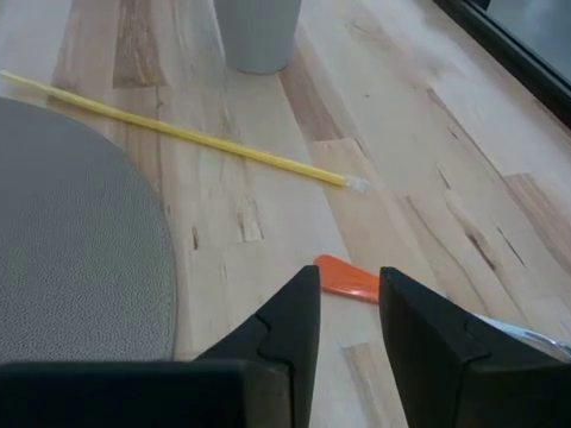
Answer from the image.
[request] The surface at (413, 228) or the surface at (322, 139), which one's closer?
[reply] surface at (413, 228)
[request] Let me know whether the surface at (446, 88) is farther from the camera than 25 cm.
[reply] yes
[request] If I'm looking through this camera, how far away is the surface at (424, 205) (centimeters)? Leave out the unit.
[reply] 24.0
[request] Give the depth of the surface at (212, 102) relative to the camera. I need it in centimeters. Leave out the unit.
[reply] 29.8
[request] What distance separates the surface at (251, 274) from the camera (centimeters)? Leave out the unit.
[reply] 20.3
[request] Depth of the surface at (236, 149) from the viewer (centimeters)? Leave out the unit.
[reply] 26.1
